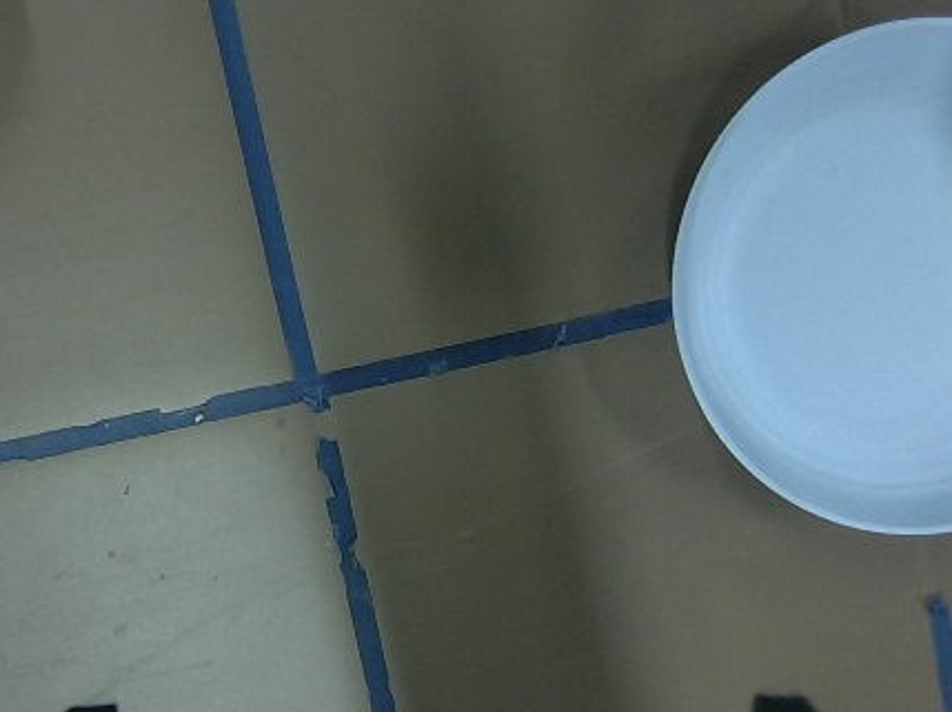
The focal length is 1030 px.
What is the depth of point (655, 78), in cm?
42.4
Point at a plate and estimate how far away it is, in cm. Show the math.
Location: (875, 265)
Edge pixels: (862, 29), (862, 529)
Size in the image = 529 - 29 = 500 px
True size ≈ 19.6 cm
Depth = focal length × true size / size in the image = 1030 × 19.6 / 500 = 40.4 cm
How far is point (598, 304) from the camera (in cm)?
43.5
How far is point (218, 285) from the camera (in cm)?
43.2
